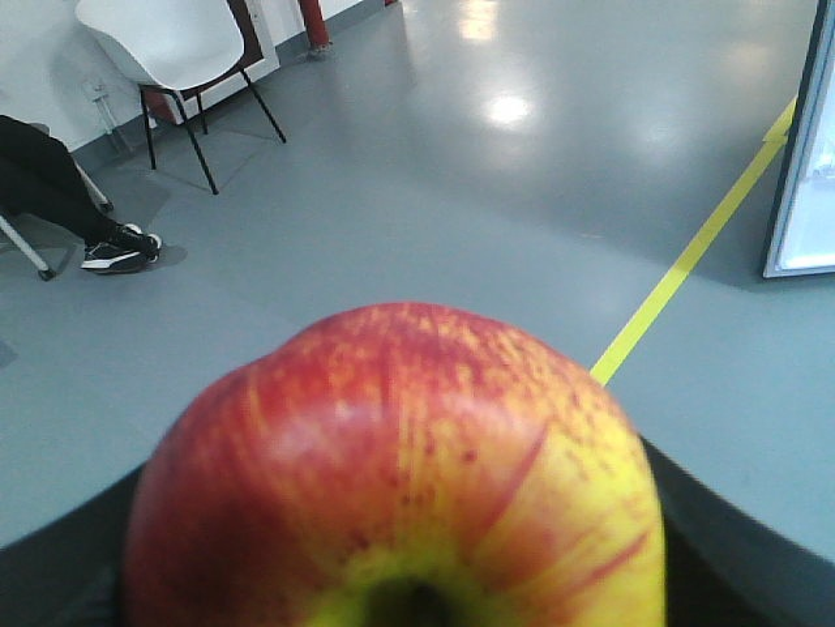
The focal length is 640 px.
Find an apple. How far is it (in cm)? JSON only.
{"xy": [412, 466], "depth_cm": 7.5}
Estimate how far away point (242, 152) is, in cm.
304.6
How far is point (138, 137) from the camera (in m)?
3.257
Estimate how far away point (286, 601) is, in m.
0.075
